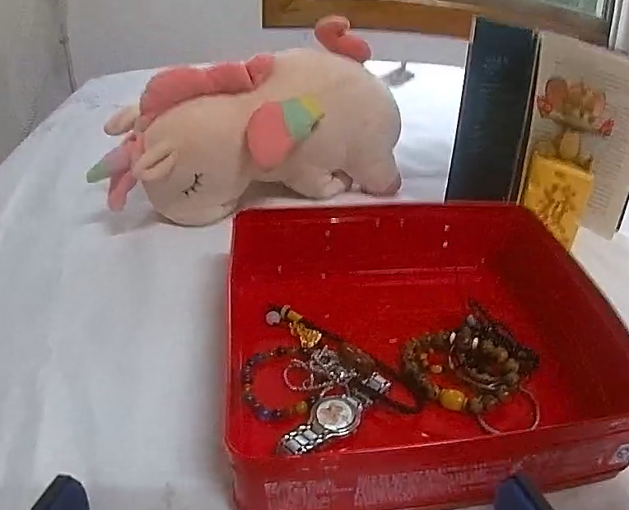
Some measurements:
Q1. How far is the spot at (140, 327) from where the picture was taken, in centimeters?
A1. 37.3

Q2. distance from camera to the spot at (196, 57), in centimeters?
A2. 174.5

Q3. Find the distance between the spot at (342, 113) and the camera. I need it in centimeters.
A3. 48.4

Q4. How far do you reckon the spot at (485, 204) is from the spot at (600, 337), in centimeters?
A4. 15.2

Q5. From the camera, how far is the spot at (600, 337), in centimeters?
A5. 30.5

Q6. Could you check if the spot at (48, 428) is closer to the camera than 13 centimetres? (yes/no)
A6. no

